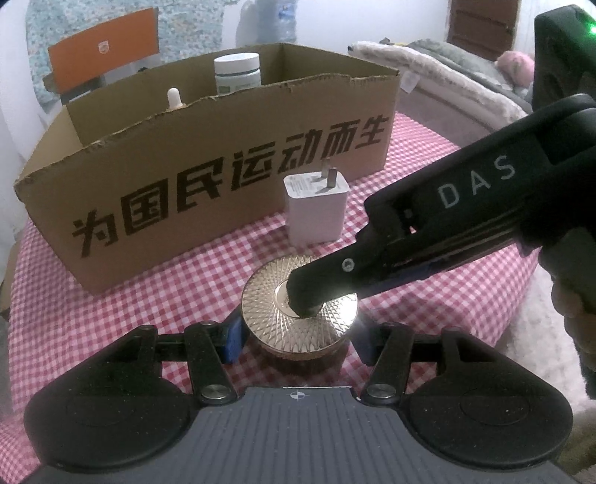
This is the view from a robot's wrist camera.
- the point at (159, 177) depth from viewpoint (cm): 14.9
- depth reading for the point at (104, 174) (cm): 12.5
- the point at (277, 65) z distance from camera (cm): 32.7
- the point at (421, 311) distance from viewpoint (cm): 16.9
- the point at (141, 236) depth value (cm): 16.7
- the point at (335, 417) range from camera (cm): 5.5
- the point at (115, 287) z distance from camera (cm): 17.7
